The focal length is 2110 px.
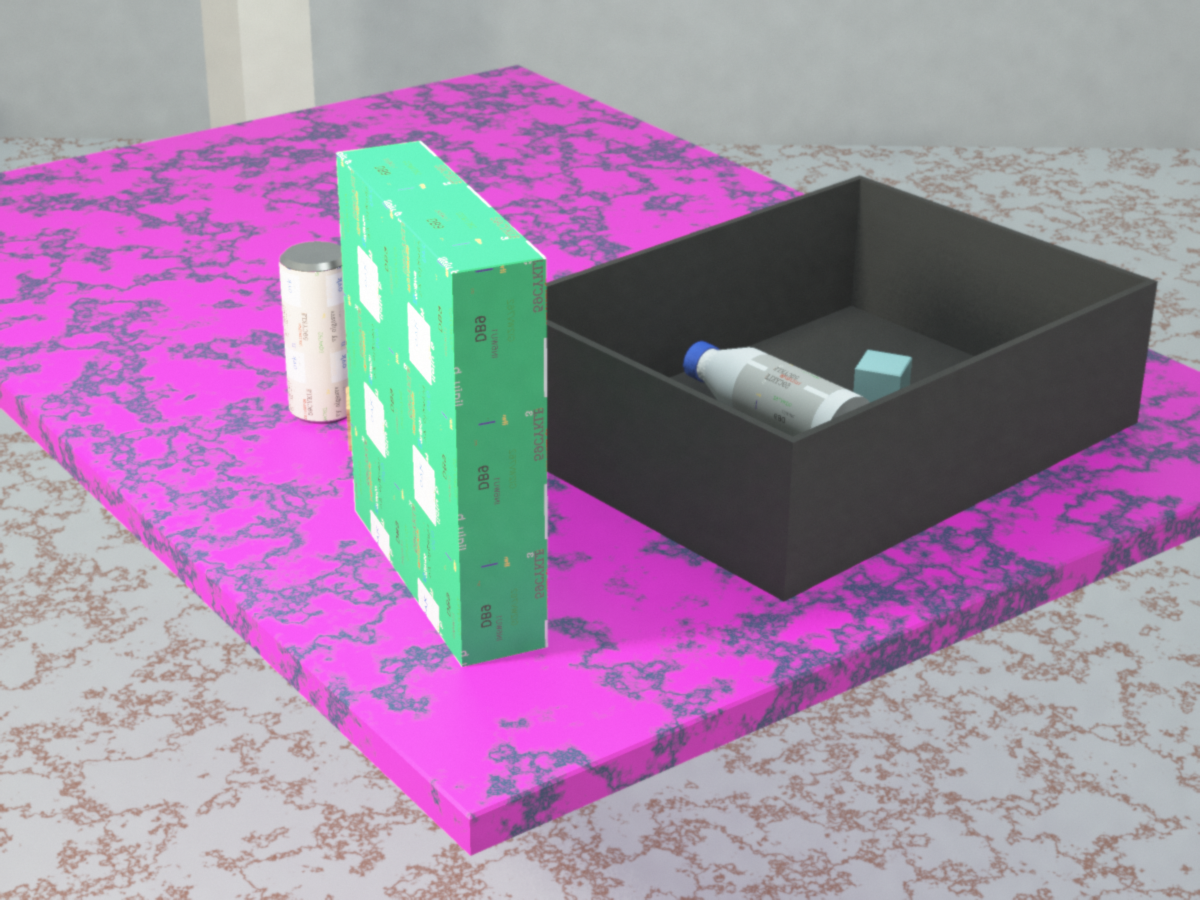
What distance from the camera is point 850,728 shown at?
253.9 centimetres

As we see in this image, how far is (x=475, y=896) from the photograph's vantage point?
226.0 centimetres

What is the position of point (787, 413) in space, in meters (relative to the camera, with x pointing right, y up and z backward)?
(0.140, 0.027, -1.578)

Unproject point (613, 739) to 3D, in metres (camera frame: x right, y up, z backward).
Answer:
(0.008, -0.174, -1.272)

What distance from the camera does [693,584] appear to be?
1431 mm

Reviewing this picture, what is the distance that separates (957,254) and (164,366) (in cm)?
65.4

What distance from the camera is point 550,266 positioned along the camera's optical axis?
6.289ft

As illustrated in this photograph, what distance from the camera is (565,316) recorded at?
5.249 feet

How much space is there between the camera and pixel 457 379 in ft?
4.084

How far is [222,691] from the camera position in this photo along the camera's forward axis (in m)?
2.597

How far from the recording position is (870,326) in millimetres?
1799

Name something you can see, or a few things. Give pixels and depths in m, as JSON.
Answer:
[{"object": "bottle", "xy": [769, 388], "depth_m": 1.593}, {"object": "box", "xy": [448, 396], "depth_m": 1.261}]

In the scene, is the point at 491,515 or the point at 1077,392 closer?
the point at 491,515

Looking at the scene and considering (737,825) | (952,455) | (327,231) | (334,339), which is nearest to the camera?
(952,455)

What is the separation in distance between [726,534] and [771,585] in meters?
0.048

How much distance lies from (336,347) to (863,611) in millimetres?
466

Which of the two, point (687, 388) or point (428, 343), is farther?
point (687, 388)

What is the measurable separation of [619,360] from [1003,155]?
9.917 ft
